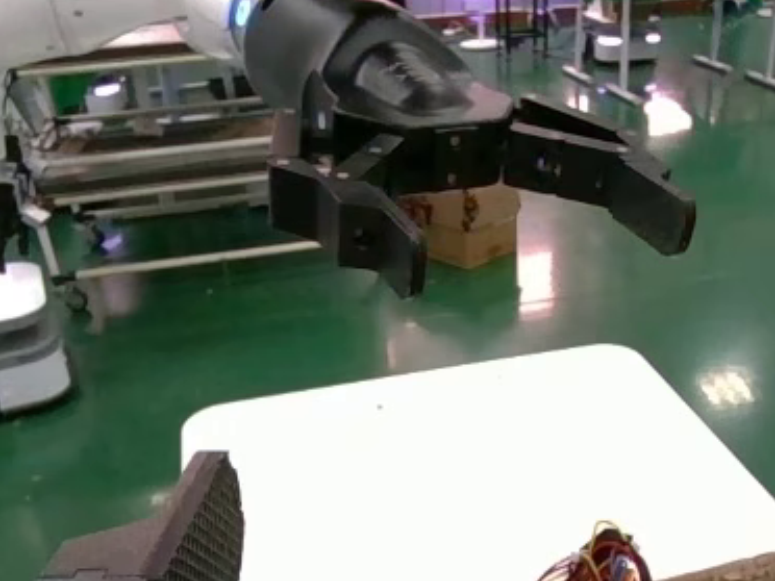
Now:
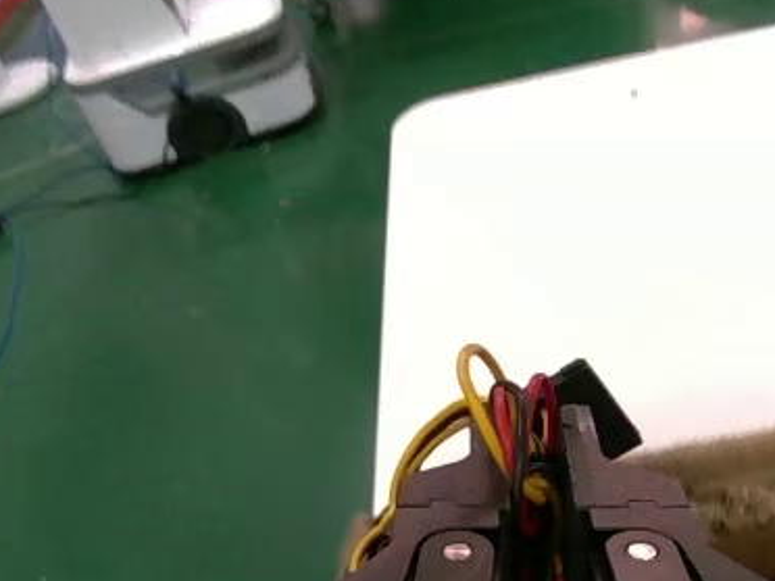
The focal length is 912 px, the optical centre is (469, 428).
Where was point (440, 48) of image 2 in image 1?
[193, 342]
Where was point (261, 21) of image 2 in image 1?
[26, 311]
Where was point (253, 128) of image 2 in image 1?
[4, 406]
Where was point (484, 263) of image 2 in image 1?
[266, 538]
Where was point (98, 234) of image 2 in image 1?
out of view
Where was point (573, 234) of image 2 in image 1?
[337, 515]
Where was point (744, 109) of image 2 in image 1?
[460, 423]
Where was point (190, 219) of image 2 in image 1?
out of view
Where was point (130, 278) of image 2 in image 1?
out of view
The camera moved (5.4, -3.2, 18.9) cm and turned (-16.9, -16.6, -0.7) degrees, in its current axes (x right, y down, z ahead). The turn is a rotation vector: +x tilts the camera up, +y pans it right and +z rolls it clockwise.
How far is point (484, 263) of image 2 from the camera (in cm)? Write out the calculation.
In image 1: (266, 538)
Lens distortion: small
With the camera's turn undone = (266, 538) rotated by (16.9, 16.6, 0.7) degrees = (535, 265)
Disparity in x = 535 - 484 = 51 px
Pixels from centre = 535 - 469 = 66 px
Depth = (focal length × move right - pixels from centre × move ahead) / disparity = (912 × 5.4 - 66 × 18.9) / 51 = (4924.8 - 1247.4) / 51 = 3677.4 / 51 = 72.1 cm
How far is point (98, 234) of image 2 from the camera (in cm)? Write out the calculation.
In image 1: out of view, so can't triangulate
Estimated depth ≈ 232.6 cm
